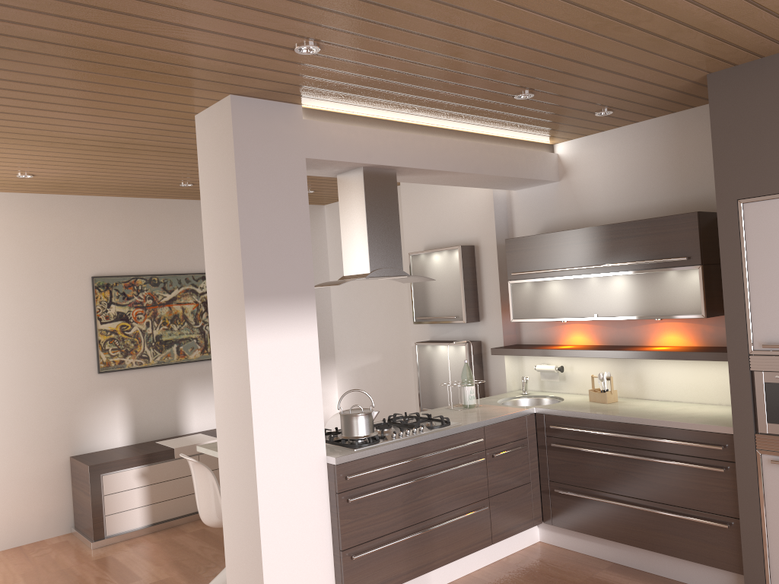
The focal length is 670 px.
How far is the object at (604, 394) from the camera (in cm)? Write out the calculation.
Edge pixels: (588, 391), (617, 391)
Real span ≈ 18.9 cm
Span in the image = 617 − 588 = 29 px
Depth = focal length × real span ÷ span in the image = 670 × 18.9 ÷ 29 = 436.7 cm
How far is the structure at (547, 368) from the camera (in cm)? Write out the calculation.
Edge pixels: (534, 367), (564, 368)
Real span ≈ 21.4 cm
Span in the image = √((564 − 534)² + (368 − 367)²) = 30 px
Depth = focal length × real span ÷ span in the image = 670 × 21.4 ÷ 30 = 477.9 cm
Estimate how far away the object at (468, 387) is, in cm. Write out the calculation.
Edge pixels: (466, 359), (468, 408)
Real span ≈ 32.9 cm
Span in the image = √((468 − 466)² + (408 − 359)²) = 49 px
Depth = focal length × real span ÷ span in the image = 670 × 32.9 ÷ 49 = 449.9 cm
